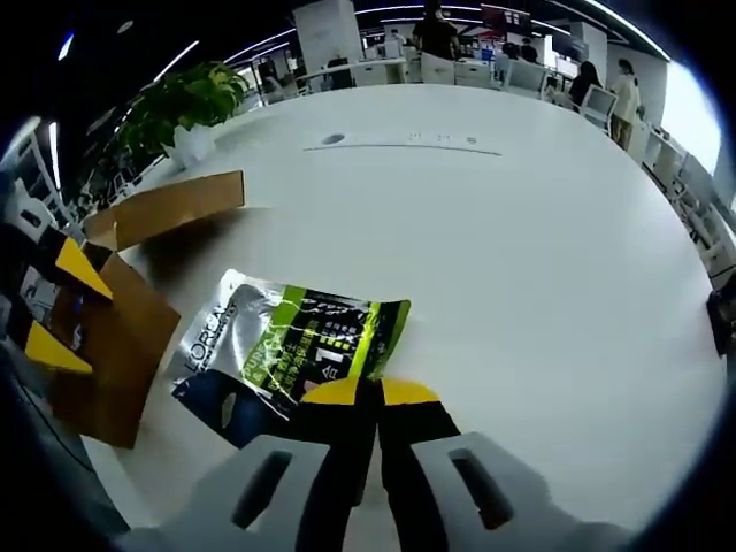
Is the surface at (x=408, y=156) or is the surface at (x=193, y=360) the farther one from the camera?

the surface at (x=408, y=156)

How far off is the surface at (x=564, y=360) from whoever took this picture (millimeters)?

approximately 105 millimetres

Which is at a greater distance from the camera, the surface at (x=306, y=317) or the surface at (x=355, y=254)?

the surface at (x=355, y=254)

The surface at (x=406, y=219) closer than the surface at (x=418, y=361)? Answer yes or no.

no

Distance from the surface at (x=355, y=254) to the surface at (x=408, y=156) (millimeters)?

approximately 165 millimetres

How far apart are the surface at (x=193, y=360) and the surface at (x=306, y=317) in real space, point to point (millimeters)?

approximately 98 millimetres

